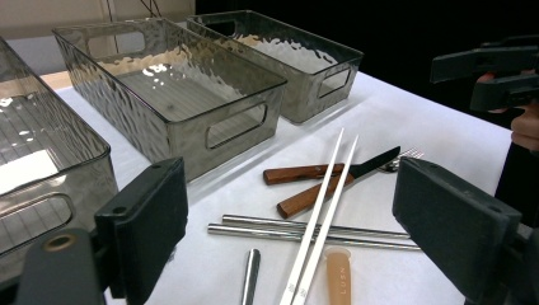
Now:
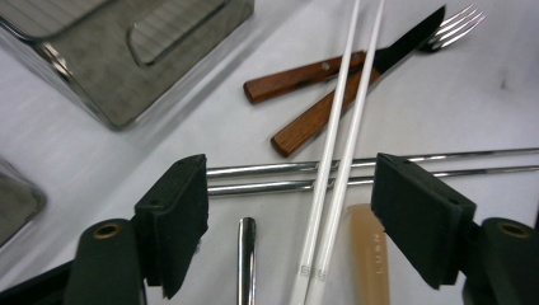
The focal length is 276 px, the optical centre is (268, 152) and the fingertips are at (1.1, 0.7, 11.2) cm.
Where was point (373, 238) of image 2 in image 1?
[340, 270]
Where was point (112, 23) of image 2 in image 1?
[203, 123]
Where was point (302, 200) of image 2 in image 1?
[294, 246]
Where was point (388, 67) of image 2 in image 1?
[360, 175]
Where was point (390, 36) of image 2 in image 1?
[363, 158]
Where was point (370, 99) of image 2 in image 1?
[347, 193]
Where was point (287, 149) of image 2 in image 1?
[287, 211]
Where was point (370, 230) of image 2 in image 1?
[338, 264]
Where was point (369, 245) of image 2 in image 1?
[337, 275]
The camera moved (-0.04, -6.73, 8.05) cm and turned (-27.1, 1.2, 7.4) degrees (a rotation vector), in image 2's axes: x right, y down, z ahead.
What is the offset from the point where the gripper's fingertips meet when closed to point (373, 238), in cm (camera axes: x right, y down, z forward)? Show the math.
Same point in image 1: (340, 270)
Lens distortion: small
With the camera's turn undone = (340, 270) rotated by (27.1, -1.2, -7.4) degrees = (334, 124)
Parallax in y = 124 − 238 = -114 px
Pixels from centre = 124 − 152 = -28 px
Depth = (focal length × move down − pixels from centre × move ahead) ÷ parallax = (276 × (-6.73) − (-28) × 8.05) ÷ (-114) = (-1857.48 − (-225.4)) ÷ (-114) = -1632.08 ÷ (-114) = 14.3 cm
Right of the camera = (x − centre x) × depth ÷ focal length = (373 − 268) × 14.3 ÷ 276 = 5.4 cm
Down from the camera = (y − centre y) × depth ÷ focal length = (238 − 152) × 14.3 ÷ 276 = 4.5 cm
Offset = (right, down, depth) − fingertips = (5.4, 4.5, 14.3) − (1.1, 0.7, 11.2) = (4.3, 3.8, 3.1) cm
Between the fingers? no
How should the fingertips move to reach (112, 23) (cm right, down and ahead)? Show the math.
Same point in image 1: (203, 123)
Lens distortion: small
With the camera's turn undone = (203, 123) rotated by (27.1, -1.2, -7.4) degrees = (171, -16)
Parallax in x = 171 − 112 = 59 px
Pixels from centre = 171 − 268 = -97 px
Depth = (focal length × move right − pixels from centre × move ahead) ÷ parallax = (276 × (-0.04) − (-97) × 8.05) ÷ 59 = (-11.04 − (-780.85)) ÷ 59 = 769.81 ÷ 59 = 13.0 cm
Right of the camera = (x − centre x) × depth ÷ focal length = (112 − 268) × 13.0 ÷ 276 = -7.3 cm
Down from the camera = (y − centre y) × depth ÷ focal length = (23 − 152) × 13.0 ÷ 276 = -6.1 cm
Offset = (right, down, depth) − fingertips = (-7.3, -6.1, 13.0) − (1.1, 0.7, 11.2) = (-8.4, -6.8, 1.8) cm
Between the fingers? no
